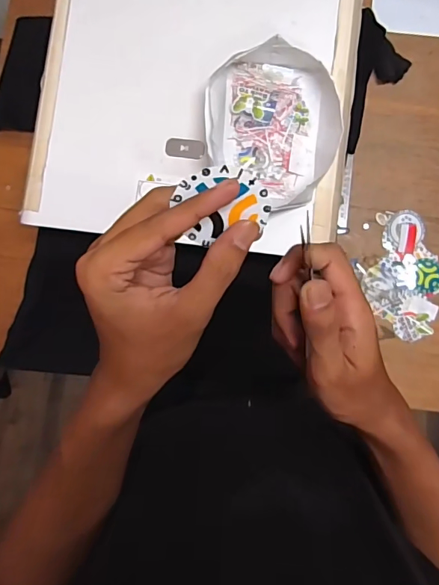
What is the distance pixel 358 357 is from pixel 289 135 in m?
0.343

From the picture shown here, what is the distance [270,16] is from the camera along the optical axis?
0.538m

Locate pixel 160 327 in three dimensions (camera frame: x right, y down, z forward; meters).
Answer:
(-0.032, 0.017, 0.250)

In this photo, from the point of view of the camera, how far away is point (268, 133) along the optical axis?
1.759 feet

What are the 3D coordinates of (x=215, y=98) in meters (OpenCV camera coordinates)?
(-0.005, -0.230, 0.501)

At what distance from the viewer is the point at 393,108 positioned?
2.287 feet

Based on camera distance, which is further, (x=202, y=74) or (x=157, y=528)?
(x=202, y=74)

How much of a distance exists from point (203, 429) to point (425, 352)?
0.432 m

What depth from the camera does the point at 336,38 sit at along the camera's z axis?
533mm

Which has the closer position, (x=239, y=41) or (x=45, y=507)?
(x=45, y=507)

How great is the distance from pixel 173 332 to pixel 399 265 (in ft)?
1.819

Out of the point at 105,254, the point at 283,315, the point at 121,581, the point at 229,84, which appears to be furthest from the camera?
the point at 229,84

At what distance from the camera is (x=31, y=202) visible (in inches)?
22.54

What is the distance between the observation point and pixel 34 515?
13.40 inches

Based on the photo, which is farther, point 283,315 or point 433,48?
point 433,48

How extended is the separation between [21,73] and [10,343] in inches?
17.75

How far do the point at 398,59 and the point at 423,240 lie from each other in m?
0.298

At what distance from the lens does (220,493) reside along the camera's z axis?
43.4 centimetres

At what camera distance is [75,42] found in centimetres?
55.7

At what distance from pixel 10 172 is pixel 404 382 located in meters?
0.727

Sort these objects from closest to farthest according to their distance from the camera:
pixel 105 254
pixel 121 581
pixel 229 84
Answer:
pixel 105 254 → pixel 121 581 → pixel 229 84

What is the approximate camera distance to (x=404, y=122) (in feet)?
2.289

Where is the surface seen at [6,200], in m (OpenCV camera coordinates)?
(-0.349, -0.155, 0.735)
